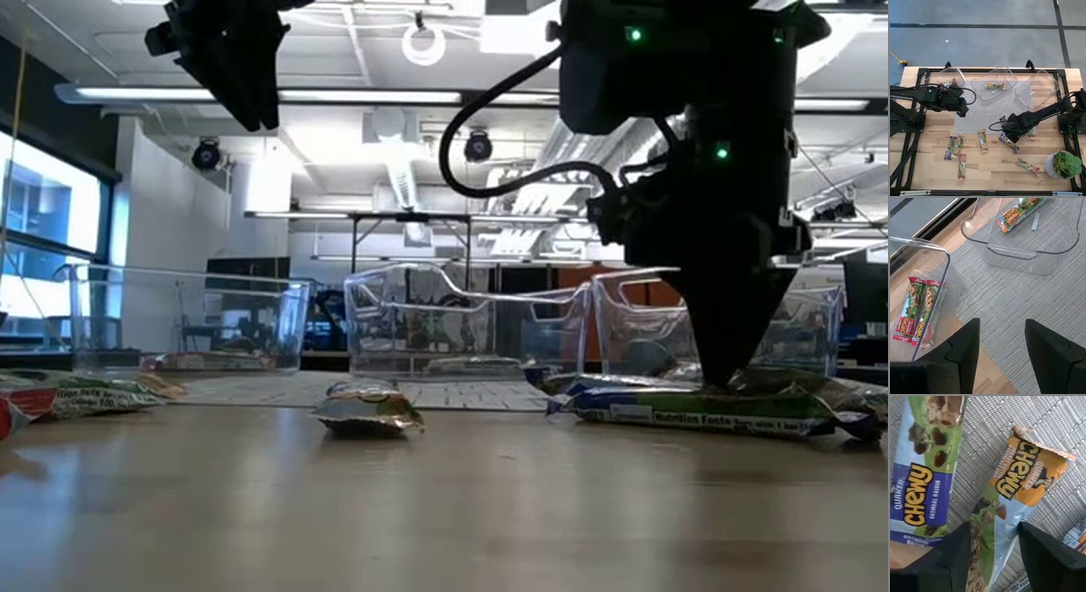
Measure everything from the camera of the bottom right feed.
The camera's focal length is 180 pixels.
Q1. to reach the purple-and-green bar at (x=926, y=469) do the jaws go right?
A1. Nope

